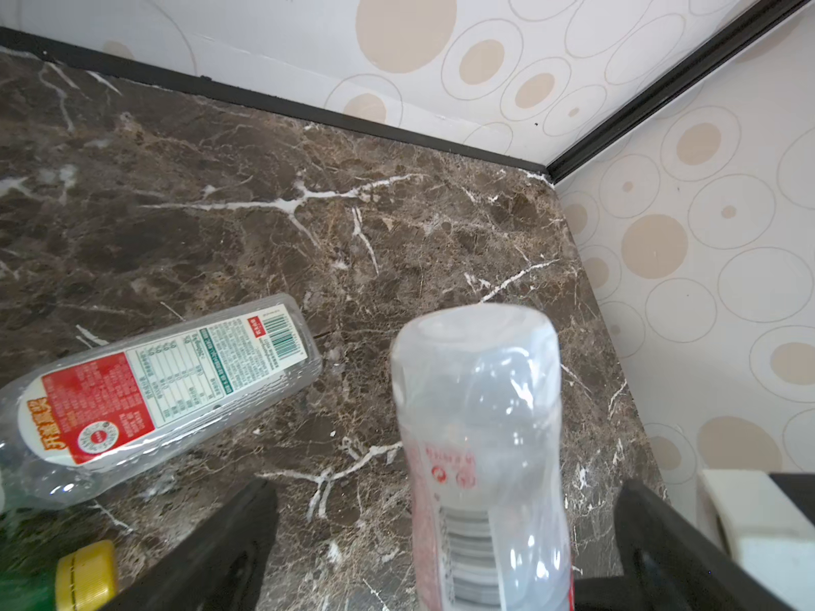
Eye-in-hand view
Q: camera to the bottle near column 100, row 414 distance pls
A) 16 cm
B) 10 cm
C) 7 cm
A: A
Q: how much to nudge the hand left or right for the bottle near column 100, row 414
A) left 16 cm
B) right 16 cm
A: A
